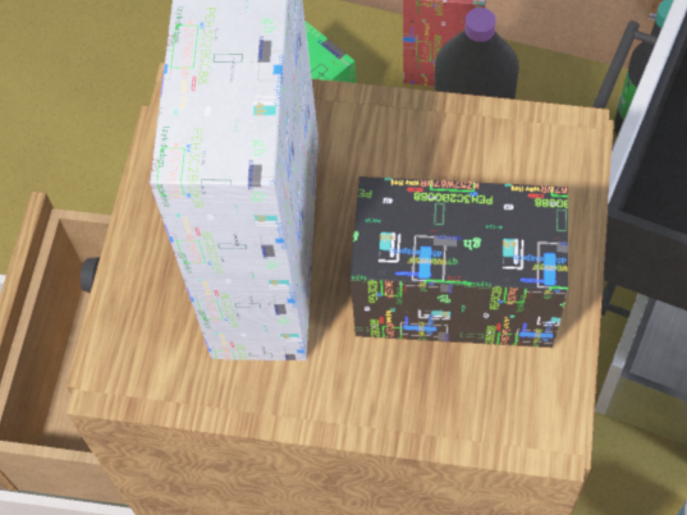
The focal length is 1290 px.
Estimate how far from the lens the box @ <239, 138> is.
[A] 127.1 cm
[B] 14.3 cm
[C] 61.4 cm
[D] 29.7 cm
[C]
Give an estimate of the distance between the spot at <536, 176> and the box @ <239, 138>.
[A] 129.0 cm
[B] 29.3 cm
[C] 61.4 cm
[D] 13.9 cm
[B]
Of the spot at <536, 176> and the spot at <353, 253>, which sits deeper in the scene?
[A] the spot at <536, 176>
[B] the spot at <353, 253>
[A]
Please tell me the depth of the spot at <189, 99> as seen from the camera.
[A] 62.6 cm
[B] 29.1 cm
[A]
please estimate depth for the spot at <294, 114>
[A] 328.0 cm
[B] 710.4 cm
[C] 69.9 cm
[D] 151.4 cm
[C]
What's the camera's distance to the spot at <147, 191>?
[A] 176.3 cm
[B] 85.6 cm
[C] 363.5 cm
[B]
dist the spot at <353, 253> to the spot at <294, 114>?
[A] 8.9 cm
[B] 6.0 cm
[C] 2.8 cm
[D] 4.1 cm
[A]
